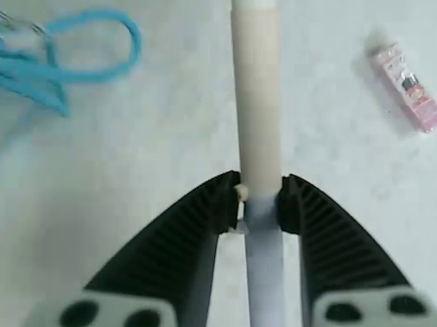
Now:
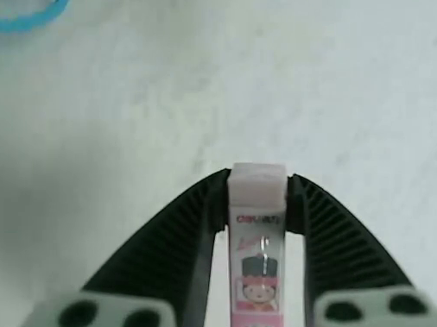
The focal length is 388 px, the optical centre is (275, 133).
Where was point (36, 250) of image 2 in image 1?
hidden
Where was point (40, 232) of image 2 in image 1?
hidden
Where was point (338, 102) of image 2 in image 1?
[379, 136]
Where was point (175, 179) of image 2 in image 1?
hidden
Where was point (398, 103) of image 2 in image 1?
[435, 135]
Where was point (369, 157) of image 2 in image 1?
[411, 186]
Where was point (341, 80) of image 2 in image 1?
[380, 116]
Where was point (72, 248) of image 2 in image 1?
hidden
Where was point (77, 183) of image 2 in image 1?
[140, 225]
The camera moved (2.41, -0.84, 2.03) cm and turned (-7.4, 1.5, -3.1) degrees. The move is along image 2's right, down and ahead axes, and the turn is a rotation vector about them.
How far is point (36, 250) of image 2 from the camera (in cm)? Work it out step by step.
Match in image 1: hidden, so can't triangulate
Depth ≈ 24.9 cm
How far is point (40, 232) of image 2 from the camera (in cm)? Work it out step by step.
Match in image 1: hidden, so can't triangulate
Depth ≈ 24.6 cm
